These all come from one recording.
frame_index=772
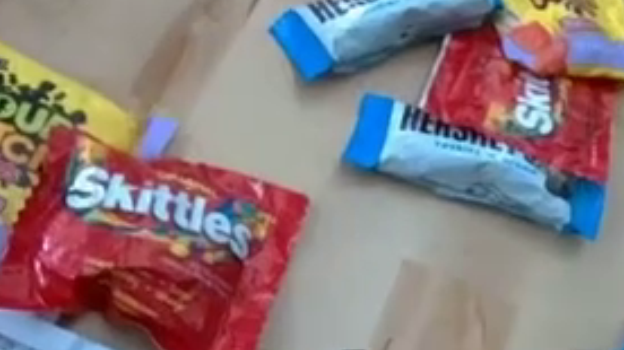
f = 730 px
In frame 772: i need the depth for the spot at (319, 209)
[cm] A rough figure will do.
25 cm
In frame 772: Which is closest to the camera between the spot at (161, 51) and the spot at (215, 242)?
the spot at (215, 242)
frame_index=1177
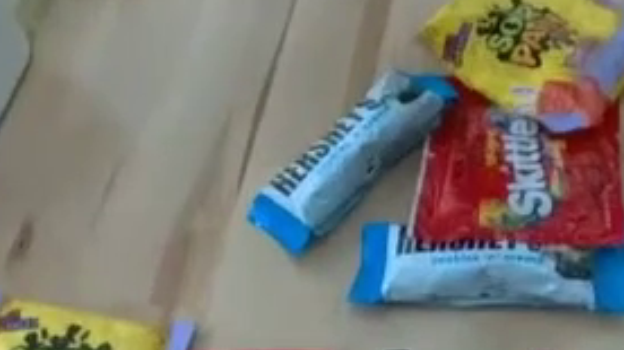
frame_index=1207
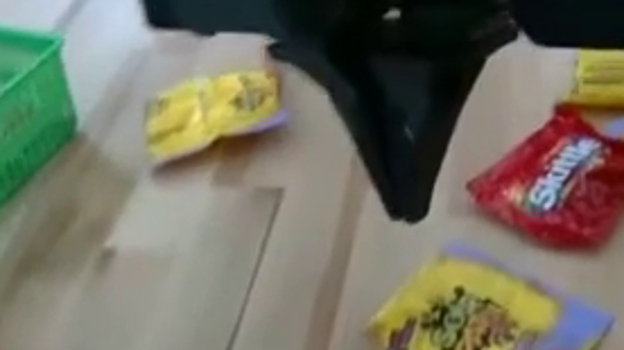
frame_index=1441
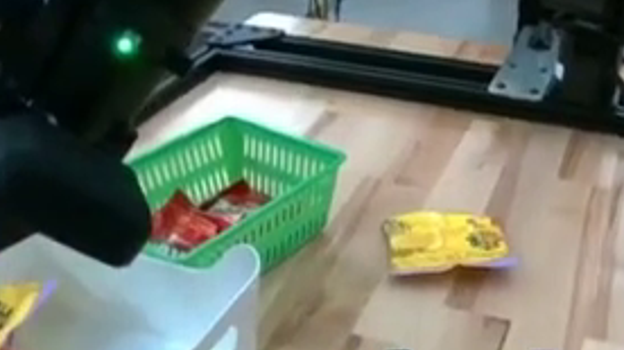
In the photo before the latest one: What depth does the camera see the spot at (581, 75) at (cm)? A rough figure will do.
39 cm
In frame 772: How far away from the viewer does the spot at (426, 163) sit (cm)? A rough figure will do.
25 cm
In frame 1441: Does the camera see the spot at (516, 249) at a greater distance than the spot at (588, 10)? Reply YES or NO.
NO
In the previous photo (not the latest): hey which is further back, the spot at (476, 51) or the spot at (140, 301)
the spot at (140, 301)
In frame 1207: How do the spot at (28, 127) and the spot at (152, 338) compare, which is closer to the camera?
the spot at (152, 338)
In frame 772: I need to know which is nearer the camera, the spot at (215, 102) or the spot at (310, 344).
the spot at (310, 344)
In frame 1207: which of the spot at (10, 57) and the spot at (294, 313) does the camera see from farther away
the spot at (10, 57)
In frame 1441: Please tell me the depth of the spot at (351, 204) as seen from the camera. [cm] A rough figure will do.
55 cm
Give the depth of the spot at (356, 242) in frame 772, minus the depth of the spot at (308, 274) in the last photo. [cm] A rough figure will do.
-23 cm
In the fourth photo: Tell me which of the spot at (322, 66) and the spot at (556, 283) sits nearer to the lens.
the spot at (556, 283)
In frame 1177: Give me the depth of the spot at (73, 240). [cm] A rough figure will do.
30 cm
